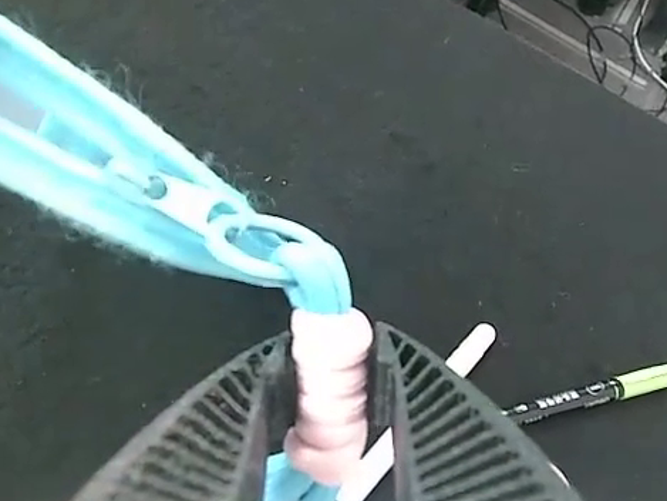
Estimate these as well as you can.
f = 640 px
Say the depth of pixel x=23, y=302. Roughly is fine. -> Estimated at 12 in.
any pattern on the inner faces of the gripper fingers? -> Rows of parallel ribs or slots
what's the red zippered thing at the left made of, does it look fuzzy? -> It's light blue, not red; edges look fuzzy
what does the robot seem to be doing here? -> Gripping a pinkish, ridged object
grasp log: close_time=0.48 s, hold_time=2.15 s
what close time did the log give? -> The close time was 0.48 s.
